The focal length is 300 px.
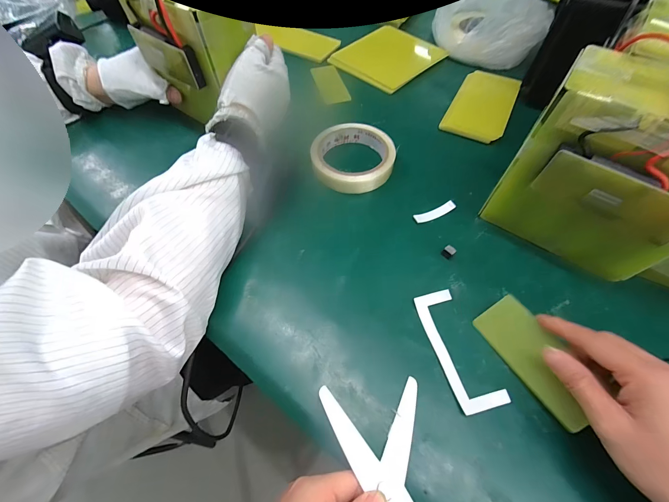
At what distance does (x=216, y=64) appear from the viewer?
312 millimetres

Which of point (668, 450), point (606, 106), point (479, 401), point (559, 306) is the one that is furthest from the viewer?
point (559, 306)

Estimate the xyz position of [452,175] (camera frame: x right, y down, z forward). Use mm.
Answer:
(142, -91, 359)

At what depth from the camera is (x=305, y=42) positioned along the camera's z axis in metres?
0.501

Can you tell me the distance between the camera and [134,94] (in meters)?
0.391

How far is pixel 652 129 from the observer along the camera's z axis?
188 millimetres

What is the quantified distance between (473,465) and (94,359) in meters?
0.260

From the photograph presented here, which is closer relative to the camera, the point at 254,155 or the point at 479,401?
the point at 479,401

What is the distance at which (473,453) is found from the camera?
0.213 m

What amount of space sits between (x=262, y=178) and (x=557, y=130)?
26.3 centimetres

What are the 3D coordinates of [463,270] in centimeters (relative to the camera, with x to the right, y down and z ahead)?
(12.7, 1.9, 29.1)

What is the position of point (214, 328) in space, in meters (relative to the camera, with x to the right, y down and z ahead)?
(-0.104, 0.067, 0.258)

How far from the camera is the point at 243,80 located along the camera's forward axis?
12.17 inches

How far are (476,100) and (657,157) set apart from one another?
0.826ft

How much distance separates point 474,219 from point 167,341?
30.7 cm

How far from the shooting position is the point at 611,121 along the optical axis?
19.6 cm

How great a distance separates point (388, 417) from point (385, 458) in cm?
2.6

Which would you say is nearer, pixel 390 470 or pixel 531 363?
pixel 390 470

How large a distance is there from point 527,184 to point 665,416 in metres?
0.173

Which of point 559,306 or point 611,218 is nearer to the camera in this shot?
point 611,218

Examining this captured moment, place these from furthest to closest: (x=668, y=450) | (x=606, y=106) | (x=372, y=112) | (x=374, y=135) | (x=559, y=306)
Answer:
(x=372, y=112), (x=374, y=135), (x=559, y=306), (x=606, y=106), (x=668, y=450)

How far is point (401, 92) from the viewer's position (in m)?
0.445

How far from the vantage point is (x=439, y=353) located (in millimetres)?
249
